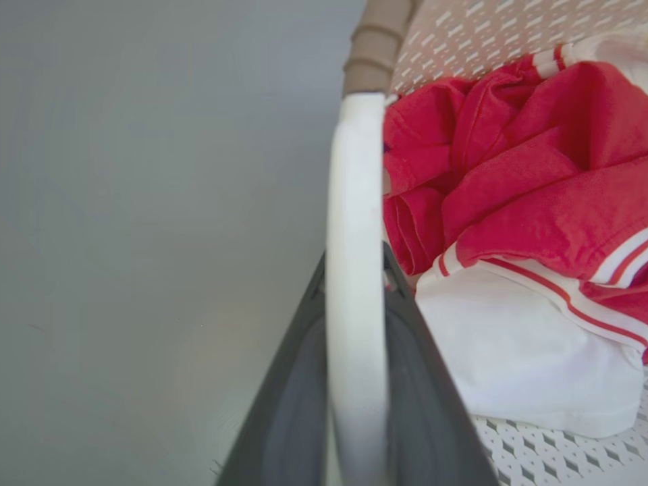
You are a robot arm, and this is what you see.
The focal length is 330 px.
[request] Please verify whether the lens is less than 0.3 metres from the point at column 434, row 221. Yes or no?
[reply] yes
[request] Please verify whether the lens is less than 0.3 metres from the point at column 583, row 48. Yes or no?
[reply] yes
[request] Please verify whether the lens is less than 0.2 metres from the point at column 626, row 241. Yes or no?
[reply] yes
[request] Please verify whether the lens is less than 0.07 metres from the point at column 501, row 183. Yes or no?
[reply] no
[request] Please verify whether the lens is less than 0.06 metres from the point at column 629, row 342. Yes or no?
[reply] no
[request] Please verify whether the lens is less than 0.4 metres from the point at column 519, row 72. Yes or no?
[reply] yes
